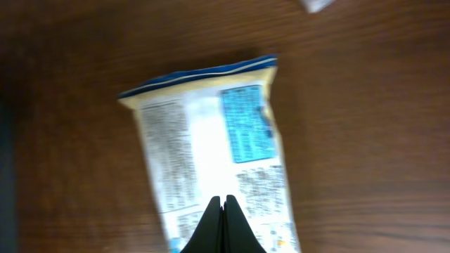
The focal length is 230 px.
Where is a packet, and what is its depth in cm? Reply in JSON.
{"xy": [211, 139], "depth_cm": 20.7}
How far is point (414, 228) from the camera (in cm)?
17.7
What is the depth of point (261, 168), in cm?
19.8
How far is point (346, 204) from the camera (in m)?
0.191
